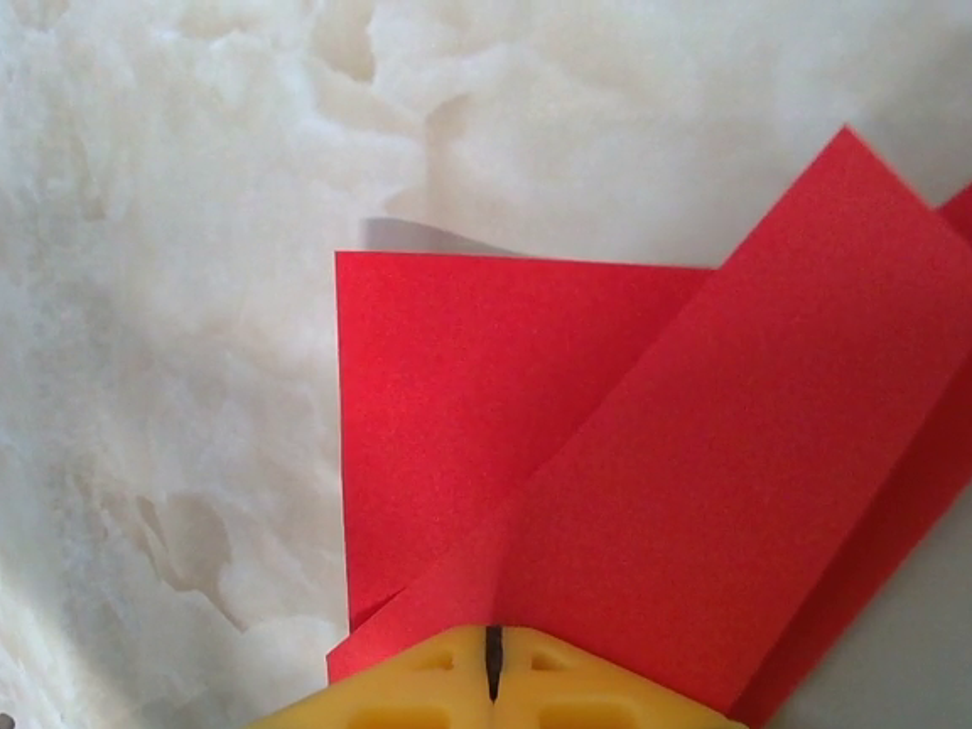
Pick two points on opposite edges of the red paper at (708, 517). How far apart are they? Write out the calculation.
Actual size ≈ 2.9 cm
Opposite edges: (598, 409), (798, 605)
Apparent size = √((798 − 598)² + (605 − 409)²) = 280 px
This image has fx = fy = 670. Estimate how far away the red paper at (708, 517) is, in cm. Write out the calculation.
Depth = focal length × actual size / apparent size = 670 × 2.9 / 280 = 6.9 cm
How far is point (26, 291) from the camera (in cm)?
17.9
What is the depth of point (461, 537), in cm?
9.3
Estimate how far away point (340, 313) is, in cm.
9.9
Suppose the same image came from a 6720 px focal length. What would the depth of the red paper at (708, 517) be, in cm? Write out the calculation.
Depth = focal length × actual size / apparent size = 6720 × 2.9 / 280 = 69.6 cm
